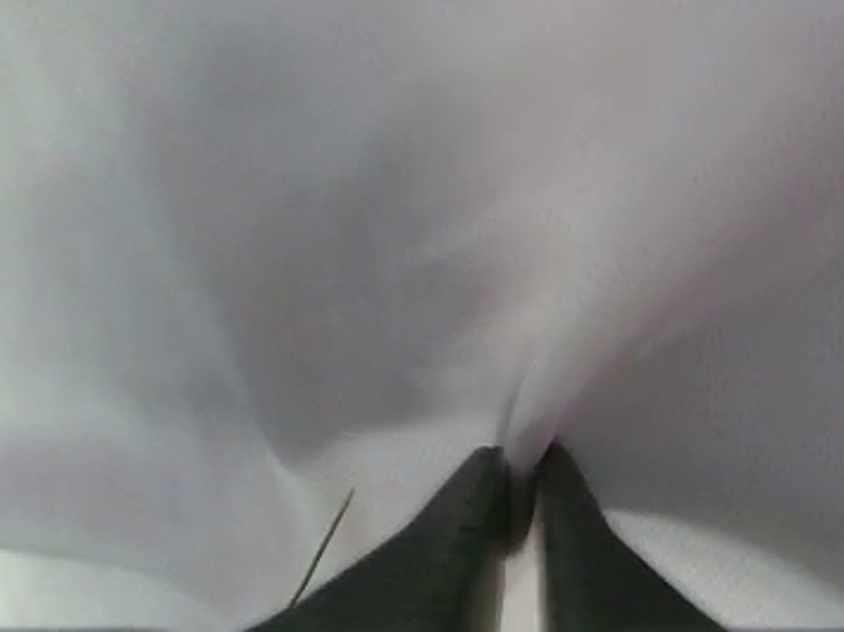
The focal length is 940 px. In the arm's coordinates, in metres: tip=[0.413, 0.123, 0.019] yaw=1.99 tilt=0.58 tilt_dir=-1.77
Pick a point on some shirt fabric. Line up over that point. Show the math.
Shirt fabric: pixel (535, 146)
Going straight down, the gripper lands at: (523, 467)
Offset right in the image ≈ 0.003 m
Offset up in the image ≈ 0.052 m
Image right, in the arm's axes = (cos(yaw), sin(yaw)) = (cos(1.99), sin(1.99)) = (-0.407, 0.913)
Image up, in the arm's axes = (-sin(yaw), cos(yaw)) = (-0.913, -0.407)
Move = offset right × image right + offset up × image up = 0.003 × (-0.407, 0.913) + 0.052 × (-0.913, -0.407) = (-0.049, -0.018) m
New position = tip + move = (0.413, 0.123) + (-0.049, -0.018) = (0.364, 0.105) m
Length of the move = √((-0.049)² + (-0.018)²) = 0.052 m
Lined up before moving (within 0.02 m)? 0.052 ≥ 0.02, so no
